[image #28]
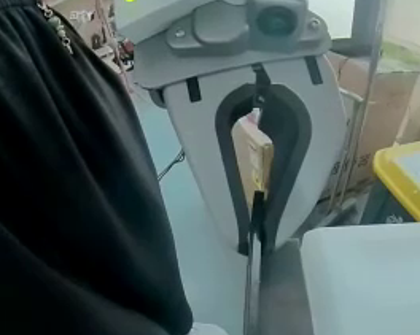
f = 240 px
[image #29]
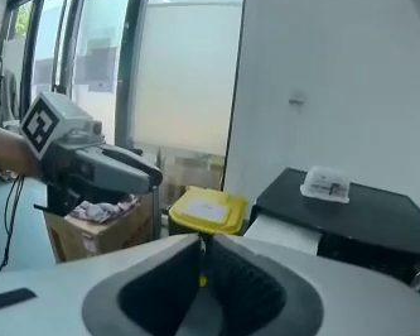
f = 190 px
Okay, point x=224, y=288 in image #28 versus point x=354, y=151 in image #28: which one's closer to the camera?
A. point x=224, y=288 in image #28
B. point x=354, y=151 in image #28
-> B. point x=354, y=151 in image #28
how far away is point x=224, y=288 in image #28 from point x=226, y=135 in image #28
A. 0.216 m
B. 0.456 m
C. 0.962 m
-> C. 0.962 m
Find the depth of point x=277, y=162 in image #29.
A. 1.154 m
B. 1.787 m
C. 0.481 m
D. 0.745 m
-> A. 1.154 m
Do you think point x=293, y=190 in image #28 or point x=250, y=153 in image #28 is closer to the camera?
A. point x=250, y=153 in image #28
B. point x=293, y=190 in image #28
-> B. point x=293, y=190 in image #28
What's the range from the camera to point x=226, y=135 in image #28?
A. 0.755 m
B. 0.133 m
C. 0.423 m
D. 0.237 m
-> B. 0.133 m
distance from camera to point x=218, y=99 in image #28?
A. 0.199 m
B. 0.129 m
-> B. 0.129 m
